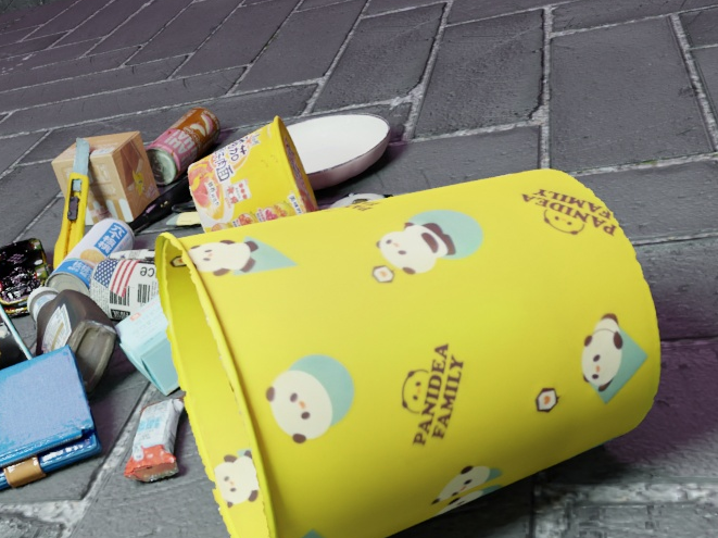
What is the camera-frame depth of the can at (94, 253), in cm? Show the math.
Edge pixels: (123, 221), (56, 291)
Physical span parallel to the image plane: about 10.7 cm
Apparent span = sqrt((123 - 56)^2 + (291 - 221)^2) = 97 px
Focal length: about 1000 px
Distance = focal length * physical span / apparent span = 1000 * 10.7 / 97 = 110.3 cm
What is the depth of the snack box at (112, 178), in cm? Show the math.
Edge pixels: (61, 192), (149, 162)
Physical span parallel to the image plane: about 12.0 cm
Apparent span = sqrt((149 - 61)^2 + (192 - 162)^2) = 93 px
Distance = focal length * physical span / apparent span = 1000 * 12.0 / 93 = 129.0 cm
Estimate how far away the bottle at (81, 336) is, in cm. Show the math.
Edge pixels: (29, 299), (110, 361)
Physical span parallel to the image plane: about 9.8 cm
Apparent span = sqrt((110 - 29)^2 + (361 - 299)^2) = 102 px
Distance = focal length * physical span / apparent span = 1000 * 9.8 / 102 = 96.1 cm
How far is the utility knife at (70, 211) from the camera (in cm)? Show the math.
Edge pixels: (84, 138), (58, 266)
Physical span parallel to the image plane: about 15.6 cm
Apparent span = sqrt((84 - 58)^2 + (266 - 138)^2) = 131 px
Distance = focal length * physical span / apparent span = 1000 * 15.6 / 131 = 119.1 cm
